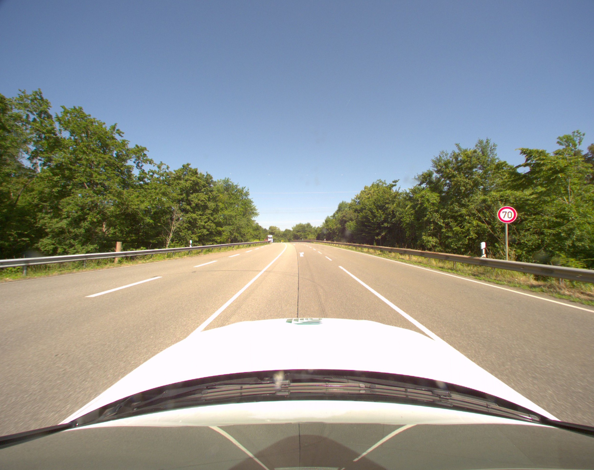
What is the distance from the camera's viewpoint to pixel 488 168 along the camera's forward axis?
16.4 metres

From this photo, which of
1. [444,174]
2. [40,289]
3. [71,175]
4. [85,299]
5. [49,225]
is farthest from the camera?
[71,175]

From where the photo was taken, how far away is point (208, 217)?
120ft

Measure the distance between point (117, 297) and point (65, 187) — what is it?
92.9 feet

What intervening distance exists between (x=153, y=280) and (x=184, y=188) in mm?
29972

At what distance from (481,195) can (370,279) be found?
14653mm

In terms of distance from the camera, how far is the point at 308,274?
352 inches

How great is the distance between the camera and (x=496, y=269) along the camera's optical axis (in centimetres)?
798

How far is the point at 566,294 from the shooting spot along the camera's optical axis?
5.38 meters

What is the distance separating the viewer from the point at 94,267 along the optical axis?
11.5 meters

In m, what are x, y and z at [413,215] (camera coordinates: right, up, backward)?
(9.48, 1.49, -18.84)

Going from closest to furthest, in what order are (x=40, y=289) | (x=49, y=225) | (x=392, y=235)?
(x=40, y=289) < (x=49, y=225) < (x=392, y=235)

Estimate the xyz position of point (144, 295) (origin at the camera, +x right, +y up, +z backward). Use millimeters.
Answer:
(-4243, -1638, -6037)

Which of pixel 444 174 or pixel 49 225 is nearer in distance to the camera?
pixel 444 174

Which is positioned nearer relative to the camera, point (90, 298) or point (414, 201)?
point (90, 298)

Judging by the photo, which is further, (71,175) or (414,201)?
(71,175)

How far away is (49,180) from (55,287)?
23128 millimetres

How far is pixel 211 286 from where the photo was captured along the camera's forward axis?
275 inches

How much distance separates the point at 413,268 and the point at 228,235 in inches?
1594

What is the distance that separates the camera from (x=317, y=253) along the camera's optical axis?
64.6 ft

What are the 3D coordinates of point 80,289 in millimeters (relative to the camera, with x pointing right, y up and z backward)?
(-6677, -1671, -6716)

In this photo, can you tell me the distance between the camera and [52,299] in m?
5.66

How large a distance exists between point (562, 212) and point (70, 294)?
1752 cm
